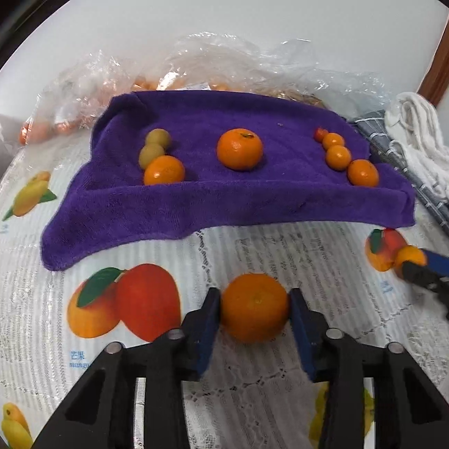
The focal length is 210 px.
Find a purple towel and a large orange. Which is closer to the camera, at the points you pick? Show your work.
Purple towel: pixel (222, 204), depth ≈ 14.1 cm
Large orange: pixel (239, 149), depth ≈ 17.1 cm
Depths: 14.1 < 17.1
Closer to the camera: purple towel
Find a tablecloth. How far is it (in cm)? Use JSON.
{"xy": [292, 249], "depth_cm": 16.3}
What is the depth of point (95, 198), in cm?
10.5
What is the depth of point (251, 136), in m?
0.173
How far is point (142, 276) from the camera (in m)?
0.123
